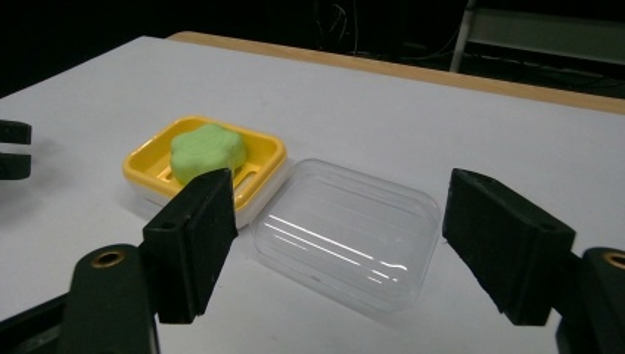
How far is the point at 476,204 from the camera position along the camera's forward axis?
0.085m

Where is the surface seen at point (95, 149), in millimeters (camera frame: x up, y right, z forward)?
(30, -243, 356)

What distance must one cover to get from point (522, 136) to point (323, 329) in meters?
0.275

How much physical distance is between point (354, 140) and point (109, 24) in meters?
0.849

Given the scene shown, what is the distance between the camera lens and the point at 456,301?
0.207 meters

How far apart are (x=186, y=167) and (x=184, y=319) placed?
206 mm

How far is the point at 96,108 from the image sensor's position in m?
0.423

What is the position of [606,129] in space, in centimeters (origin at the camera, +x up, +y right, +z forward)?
(4.8, 29.8, 32.1)

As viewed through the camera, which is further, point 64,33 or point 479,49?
point 479,49

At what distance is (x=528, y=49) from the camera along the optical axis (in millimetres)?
1422

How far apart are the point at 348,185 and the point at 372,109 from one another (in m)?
0.126

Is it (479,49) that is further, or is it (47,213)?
(479,49)

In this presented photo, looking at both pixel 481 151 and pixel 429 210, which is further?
pixel 481 151

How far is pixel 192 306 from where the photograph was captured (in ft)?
0.229

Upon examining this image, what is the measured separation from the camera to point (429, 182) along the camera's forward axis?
11.19 inches

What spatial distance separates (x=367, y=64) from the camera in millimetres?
496

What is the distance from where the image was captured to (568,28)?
4.332ft

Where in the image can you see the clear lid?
(347, 227)
